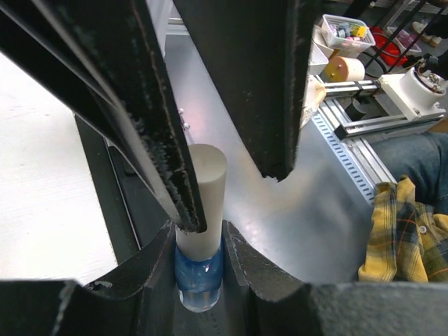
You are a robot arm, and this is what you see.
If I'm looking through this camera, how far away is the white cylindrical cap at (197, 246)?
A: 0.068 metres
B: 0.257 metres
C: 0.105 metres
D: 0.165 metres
C
